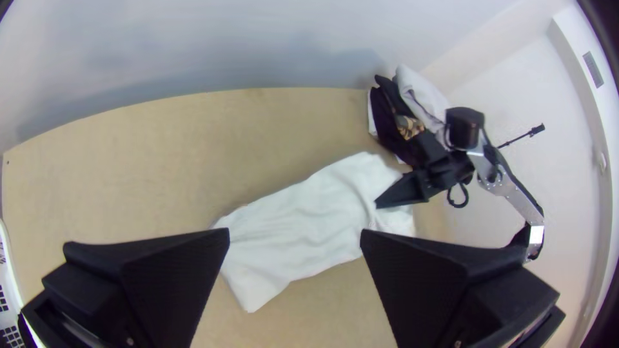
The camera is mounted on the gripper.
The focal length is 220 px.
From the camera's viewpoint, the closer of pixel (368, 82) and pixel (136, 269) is pixel (136, 269).
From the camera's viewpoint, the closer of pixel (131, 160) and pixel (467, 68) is pixel (131, 160).
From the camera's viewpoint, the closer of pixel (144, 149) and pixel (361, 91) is pixel (144, 149).
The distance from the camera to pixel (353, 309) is 39 centimetres.
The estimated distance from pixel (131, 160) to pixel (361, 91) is 65 centimetres.
